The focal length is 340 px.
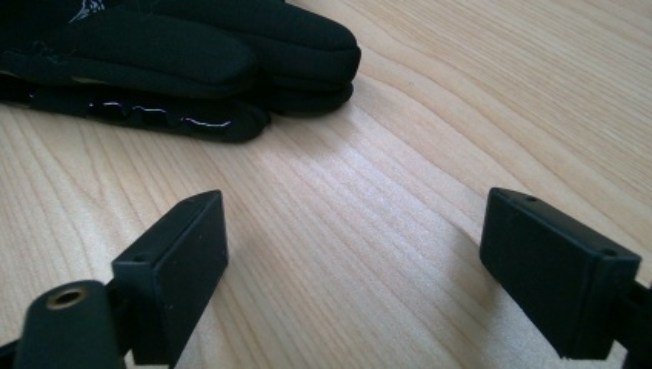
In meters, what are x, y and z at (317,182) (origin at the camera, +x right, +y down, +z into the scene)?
(-0.003, -0.001, 0.115)

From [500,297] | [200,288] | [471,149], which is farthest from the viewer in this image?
[471,149]

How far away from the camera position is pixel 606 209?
0.110m

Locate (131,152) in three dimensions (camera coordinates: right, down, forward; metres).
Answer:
(-0.070, -0.011, 0.120)

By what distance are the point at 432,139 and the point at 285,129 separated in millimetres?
55

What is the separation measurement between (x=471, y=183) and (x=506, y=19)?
0.097 metres

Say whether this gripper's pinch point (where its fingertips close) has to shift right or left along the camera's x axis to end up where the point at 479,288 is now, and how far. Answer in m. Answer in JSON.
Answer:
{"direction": "right", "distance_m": 0.036}

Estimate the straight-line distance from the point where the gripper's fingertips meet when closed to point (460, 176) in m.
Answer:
0.039

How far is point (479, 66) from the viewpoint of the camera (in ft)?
0.468

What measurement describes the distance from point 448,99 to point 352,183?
0.056 m

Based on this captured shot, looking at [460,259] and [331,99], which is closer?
[460,259]

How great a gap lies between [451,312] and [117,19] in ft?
0.463

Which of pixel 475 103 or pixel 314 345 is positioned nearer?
pixel 314 345

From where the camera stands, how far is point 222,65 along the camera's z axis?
0.348 ft

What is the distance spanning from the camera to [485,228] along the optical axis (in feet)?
0.292

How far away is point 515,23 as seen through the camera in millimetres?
157

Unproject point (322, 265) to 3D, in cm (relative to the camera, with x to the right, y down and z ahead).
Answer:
(-0.1, 2.4, 10.1)

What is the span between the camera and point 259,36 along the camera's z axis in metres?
0.115

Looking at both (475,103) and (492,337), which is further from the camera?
(475,103)

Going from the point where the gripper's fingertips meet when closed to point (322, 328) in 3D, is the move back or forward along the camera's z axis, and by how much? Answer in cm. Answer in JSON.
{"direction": "back", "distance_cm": 2.0}

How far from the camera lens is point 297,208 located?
11.0 cm

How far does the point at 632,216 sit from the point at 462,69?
8.0cm

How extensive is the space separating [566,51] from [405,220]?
0.378 feet

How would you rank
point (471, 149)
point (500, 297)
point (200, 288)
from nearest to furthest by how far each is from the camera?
point (200, 288) → point (500, 297) → point (471, 149)

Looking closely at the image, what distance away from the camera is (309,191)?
11.3 centimetres

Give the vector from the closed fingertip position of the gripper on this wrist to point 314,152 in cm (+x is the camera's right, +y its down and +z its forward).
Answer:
(-1.3, -1.8, 0.8)

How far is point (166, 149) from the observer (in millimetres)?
121
